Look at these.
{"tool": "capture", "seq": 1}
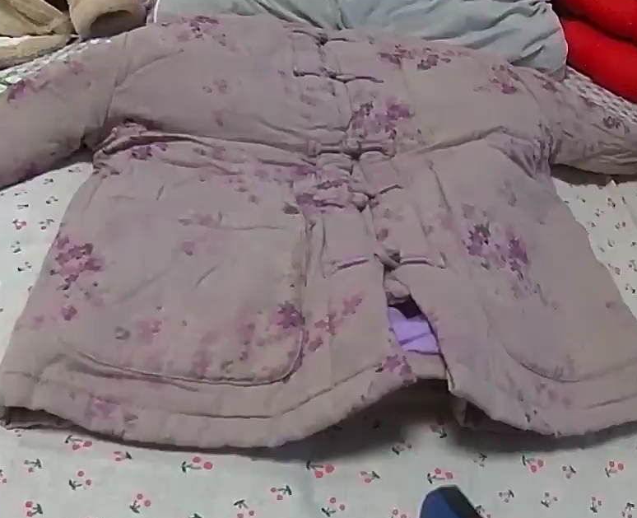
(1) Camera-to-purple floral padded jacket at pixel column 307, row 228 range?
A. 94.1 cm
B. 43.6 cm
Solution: B.
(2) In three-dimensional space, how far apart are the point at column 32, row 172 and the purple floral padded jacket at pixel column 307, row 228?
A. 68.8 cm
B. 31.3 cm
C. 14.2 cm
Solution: B.
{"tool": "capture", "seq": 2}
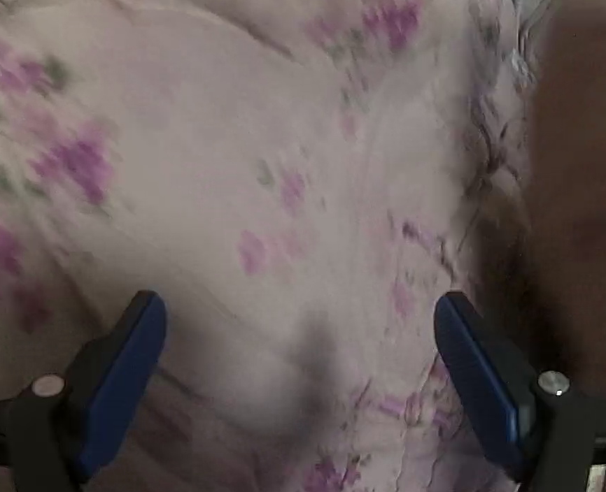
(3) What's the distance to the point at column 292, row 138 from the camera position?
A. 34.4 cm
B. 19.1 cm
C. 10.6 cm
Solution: B.
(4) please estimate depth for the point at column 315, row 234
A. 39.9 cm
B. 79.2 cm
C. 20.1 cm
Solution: C.
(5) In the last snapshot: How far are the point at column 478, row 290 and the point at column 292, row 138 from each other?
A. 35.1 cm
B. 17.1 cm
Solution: B.
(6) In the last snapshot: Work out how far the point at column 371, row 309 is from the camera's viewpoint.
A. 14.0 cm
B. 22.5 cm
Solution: B.
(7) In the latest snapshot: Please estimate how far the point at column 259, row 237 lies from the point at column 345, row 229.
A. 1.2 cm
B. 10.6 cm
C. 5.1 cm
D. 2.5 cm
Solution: C.
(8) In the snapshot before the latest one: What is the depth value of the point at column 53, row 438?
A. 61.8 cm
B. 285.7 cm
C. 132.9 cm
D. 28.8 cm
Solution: D.
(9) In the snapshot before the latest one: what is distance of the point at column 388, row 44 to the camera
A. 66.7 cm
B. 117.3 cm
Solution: A.
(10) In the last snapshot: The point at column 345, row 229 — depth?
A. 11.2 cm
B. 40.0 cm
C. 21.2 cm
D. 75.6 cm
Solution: C.
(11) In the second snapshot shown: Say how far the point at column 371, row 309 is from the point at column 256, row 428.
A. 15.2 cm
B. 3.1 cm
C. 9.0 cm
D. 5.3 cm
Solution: C.
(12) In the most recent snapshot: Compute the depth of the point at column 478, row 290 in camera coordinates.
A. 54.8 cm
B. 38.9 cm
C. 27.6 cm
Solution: C.
